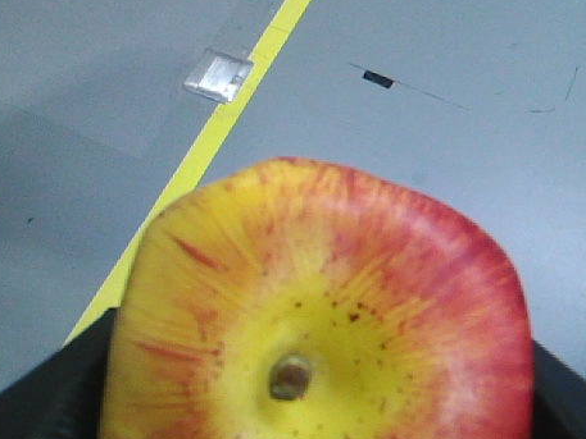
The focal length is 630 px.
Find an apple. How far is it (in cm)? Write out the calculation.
Pixel: (322, 346)
Edge pixels: (112, 341), (530, 341)
Span in the image = 530 - 112 = 418 px
True span: about 6.0 cm
Depth = focal length * true span / span in the image = 630 * 6.0 / 418 = 9.0 cm
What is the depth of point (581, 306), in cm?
102.4
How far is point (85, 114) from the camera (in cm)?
131.5
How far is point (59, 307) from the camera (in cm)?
113.8
